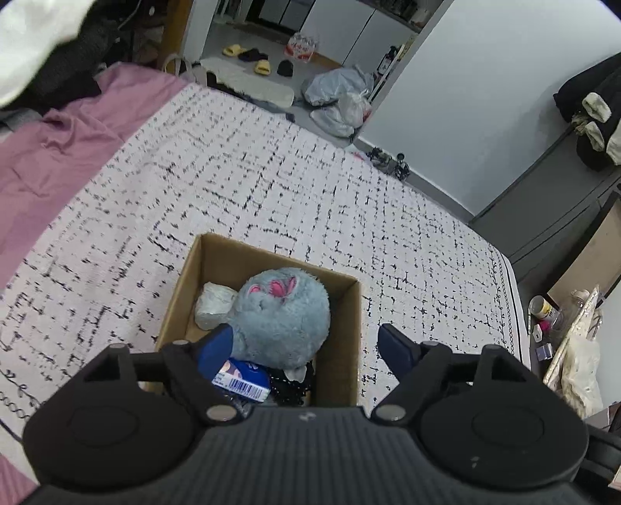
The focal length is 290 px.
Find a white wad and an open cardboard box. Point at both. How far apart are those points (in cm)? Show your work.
White wad: pixel (214, 307), depth ≈ 26.7 cm
Open cardboard box: pixel (342, 330), depth ≈ 26.3 cm
Gap in the image plane ≈ 12.4 cm
Depth gap = 26.7 - 26.3 = 0.4 cm
Straight-line distance = sqrt(gap in the image plane^2 + depth gap^2) = sqrt(12.4^2 + 0.4^2) = 12.4 cm
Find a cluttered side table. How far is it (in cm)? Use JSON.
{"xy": [551, 311], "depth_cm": 64.4}
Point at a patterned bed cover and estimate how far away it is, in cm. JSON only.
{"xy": [272, 175], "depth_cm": 45.6}
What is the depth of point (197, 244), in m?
0.232
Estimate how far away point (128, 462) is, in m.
0.038
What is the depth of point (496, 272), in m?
0.599
